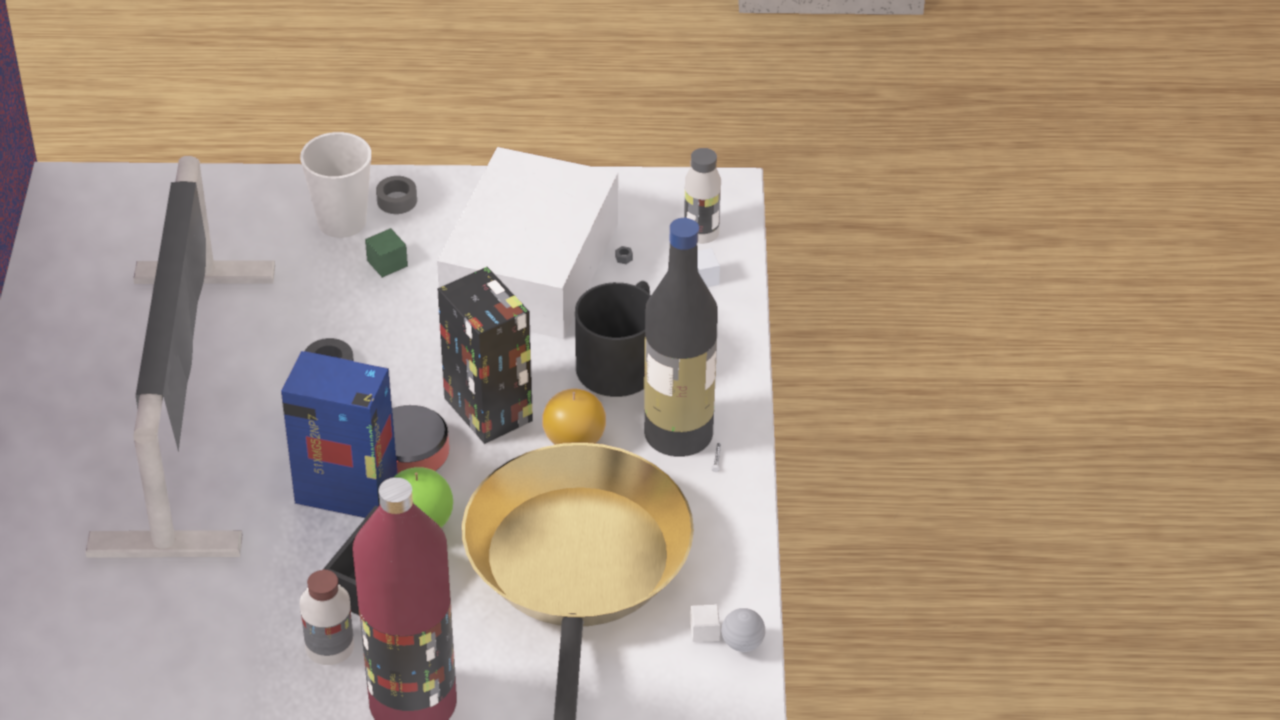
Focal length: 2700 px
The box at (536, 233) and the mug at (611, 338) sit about 0.20 m from each other.
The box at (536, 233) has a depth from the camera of 3.06 m.
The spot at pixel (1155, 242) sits 4.57 m from the camera.
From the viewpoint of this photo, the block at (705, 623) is 2.72 m away.
